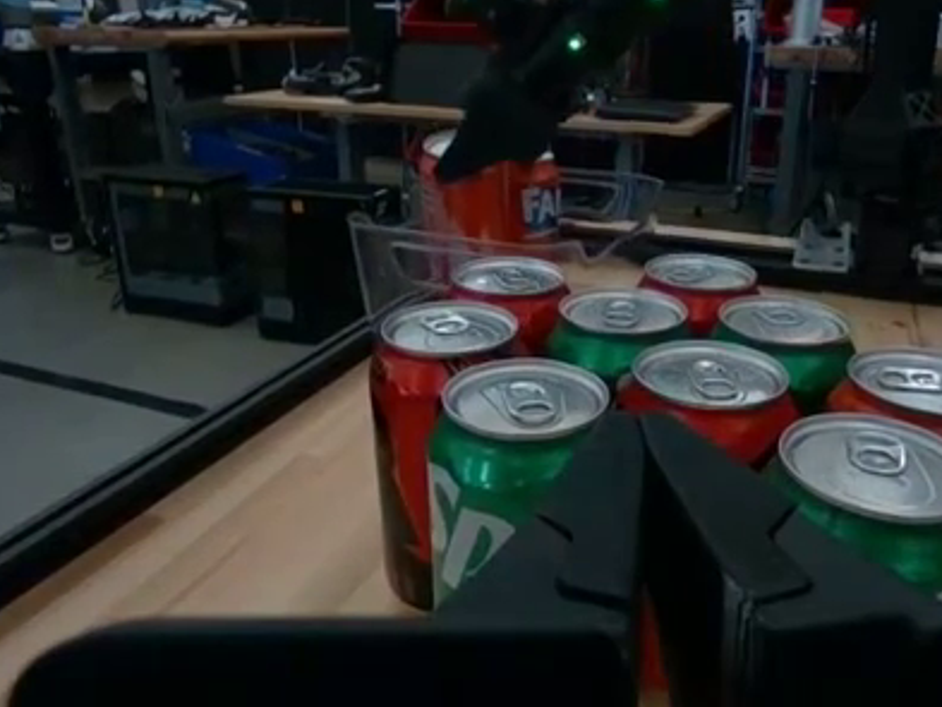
If horizontal pixel positions are counted from the image's right edge, is the red can at pixel (x=705, y=279)'s value larger or smaller than the gripper's?
smaller
A gripper heading camera-left to come level with the green soda can at pixel (x=785, y=327) halts here. Which error is this, stopped short or overshot?
overshot
Relative to the red can at pixel (x=705, y=279), does the gripper go toward or away from it when sliding slightly right in the camera's view?
toward
